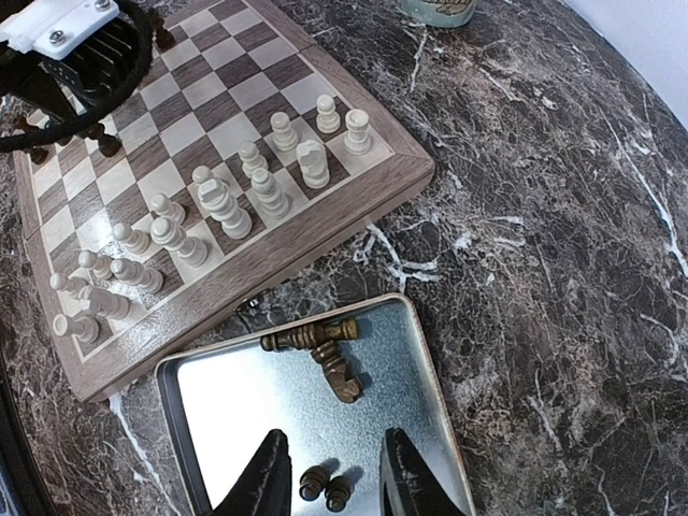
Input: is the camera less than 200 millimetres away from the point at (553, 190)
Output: No.
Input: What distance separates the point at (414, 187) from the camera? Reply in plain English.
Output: I'd estimate 232 millimetres.
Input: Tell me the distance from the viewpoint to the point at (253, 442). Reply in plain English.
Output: The depth is 207 millimetres.
